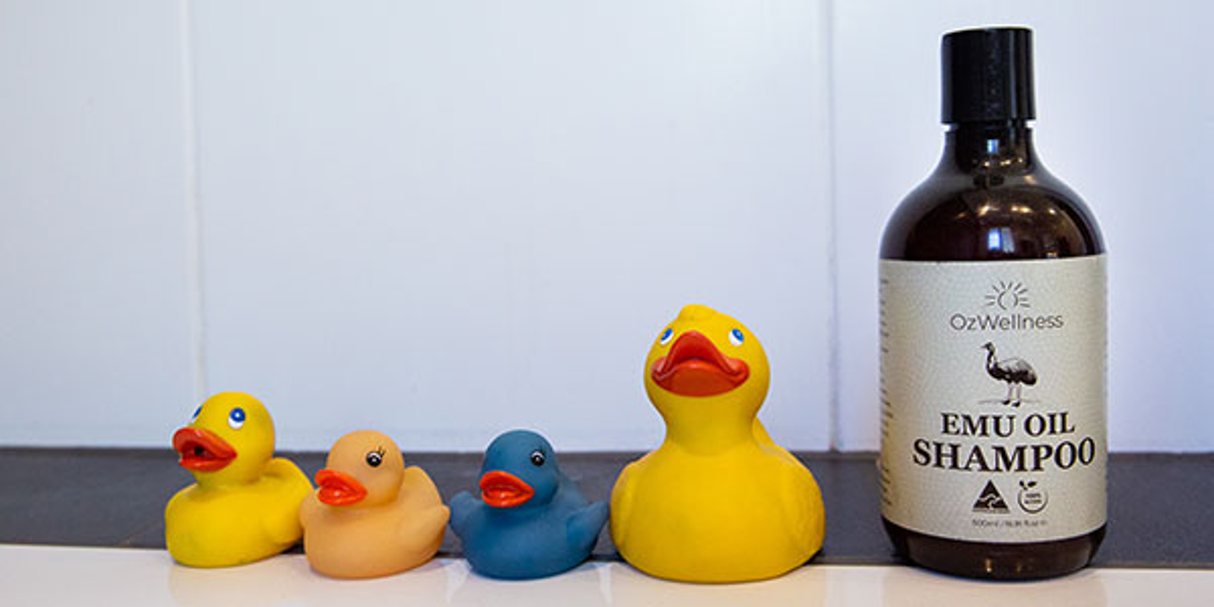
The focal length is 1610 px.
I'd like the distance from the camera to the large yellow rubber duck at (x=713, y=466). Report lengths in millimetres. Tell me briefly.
The distance from the camera to the large yellow rubber duck at (x=713, y=466) is 558 millimetres.
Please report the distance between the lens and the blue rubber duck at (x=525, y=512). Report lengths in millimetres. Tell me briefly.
The blue rubber duck at (x=525, y=512) appears at a camera distance of 567 millimetres.
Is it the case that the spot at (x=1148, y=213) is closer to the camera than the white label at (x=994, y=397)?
No.
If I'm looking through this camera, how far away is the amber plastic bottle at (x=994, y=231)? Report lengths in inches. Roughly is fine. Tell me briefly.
The amber plastic bottle at (x=994, y=231) sits 21 inches from the camera.
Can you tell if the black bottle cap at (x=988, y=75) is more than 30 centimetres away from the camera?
Yes.
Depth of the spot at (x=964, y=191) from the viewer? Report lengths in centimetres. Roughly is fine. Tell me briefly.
In camera coordinates, the spot at (x=964, y=191) has a depth of 54 centimetres.
